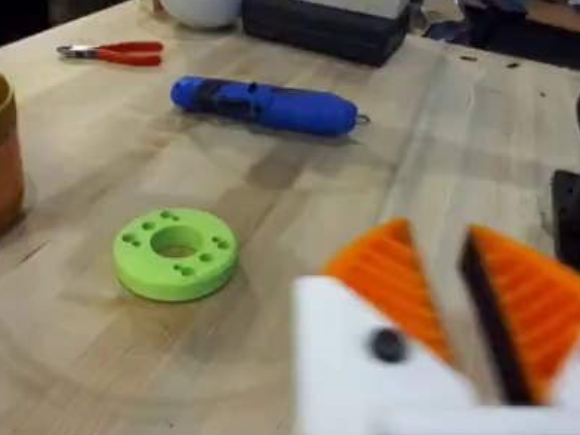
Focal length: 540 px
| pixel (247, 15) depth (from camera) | 82.8 centimeters |
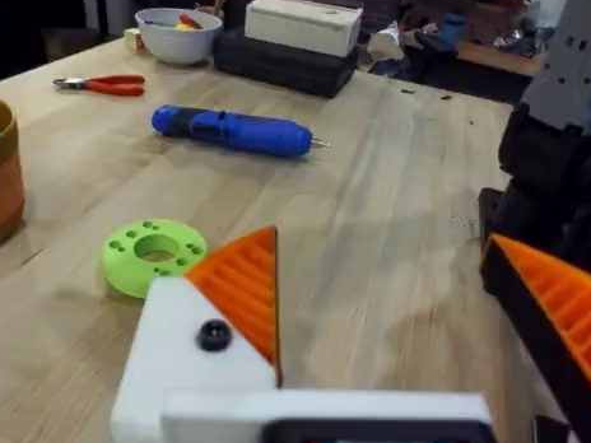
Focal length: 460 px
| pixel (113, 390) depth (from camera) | 29.9 centimeters |
